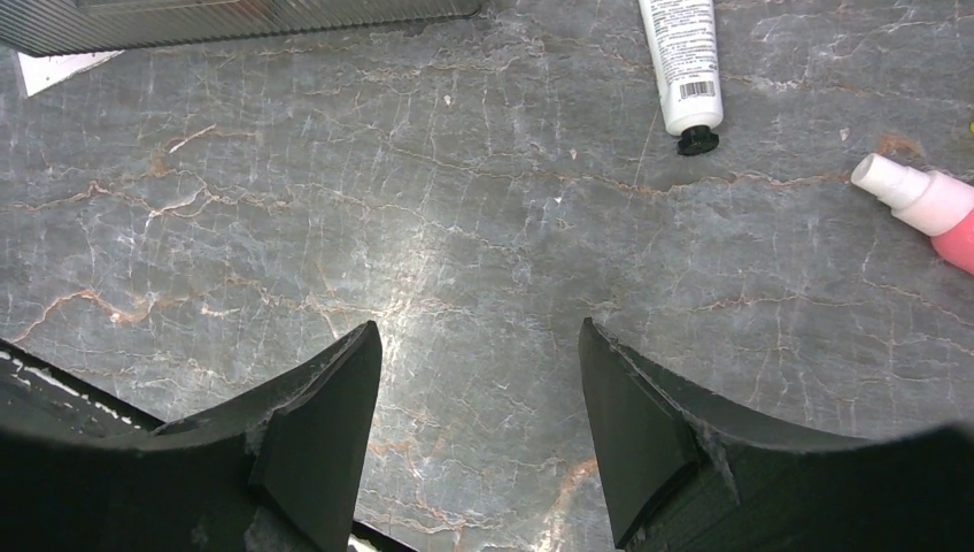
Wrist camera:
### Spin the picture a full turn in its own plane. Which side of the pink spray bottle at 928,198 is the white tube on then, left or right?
left

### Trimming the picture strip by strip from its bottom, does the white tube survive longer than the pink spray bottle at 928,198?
yes

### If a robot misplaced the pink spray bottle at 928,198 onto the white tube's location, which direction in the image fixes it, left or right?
right

